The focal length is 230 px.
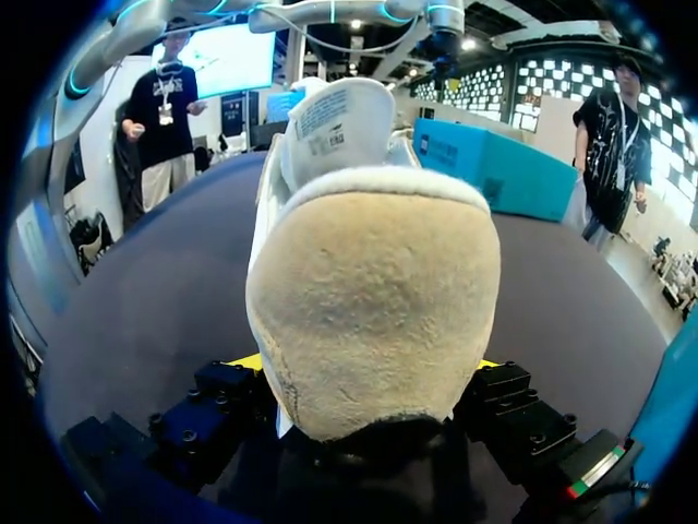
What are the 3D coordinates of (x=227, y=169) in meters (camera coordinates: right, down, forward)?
(-0.386, -0.278, 0.519)

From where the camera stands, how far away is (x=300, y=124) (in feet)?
0.329

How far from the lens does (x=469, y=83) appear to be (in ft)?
13.142

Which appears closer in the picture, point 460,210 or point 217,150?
point 460,210

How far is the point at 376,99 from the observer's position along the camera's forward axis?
0.319 feet

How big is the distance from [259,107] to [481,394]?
483.3 cm

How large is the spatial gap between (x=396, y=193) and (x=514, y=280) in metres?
0.225

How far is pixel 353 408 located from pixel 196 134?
14.218 feet

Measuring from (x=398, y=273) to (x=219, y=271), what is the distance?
20.4cm

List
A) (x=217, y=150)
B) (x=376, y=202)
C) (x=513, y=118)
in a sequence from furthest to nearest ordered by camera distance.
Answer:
1. (x=513, y=118)
2. (x=217, y=150)
3. (x=376, y=202)

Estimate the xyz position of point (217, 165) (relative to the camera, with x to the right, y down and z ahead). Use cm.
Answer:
(-47.8, -33.6, 58.0)

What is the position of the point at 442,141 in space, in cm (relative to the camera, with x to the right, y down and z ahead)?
(16.7, -27.4, 42.0)

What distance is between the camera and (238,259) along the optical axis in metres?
0.207

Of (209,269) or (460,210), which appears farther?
(209,269)

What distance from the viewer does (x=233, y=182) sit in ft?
1.366

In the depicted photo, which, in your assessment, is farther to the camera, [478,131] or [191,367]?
[478,131]

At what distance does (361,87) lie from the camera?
9.1 centimetres

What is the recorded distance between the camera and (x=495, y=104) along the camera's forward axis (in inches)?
157.99

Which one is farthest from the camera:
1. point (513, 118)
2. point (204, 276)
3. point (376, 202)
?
point (513, 118)

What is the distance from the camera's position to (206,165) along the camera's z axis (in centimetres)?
266.9

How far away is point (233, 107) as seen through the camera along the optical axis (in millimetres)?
3064

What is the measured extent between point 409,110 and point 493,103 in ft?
7.488

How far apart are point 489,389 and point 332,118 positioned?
0.461ft
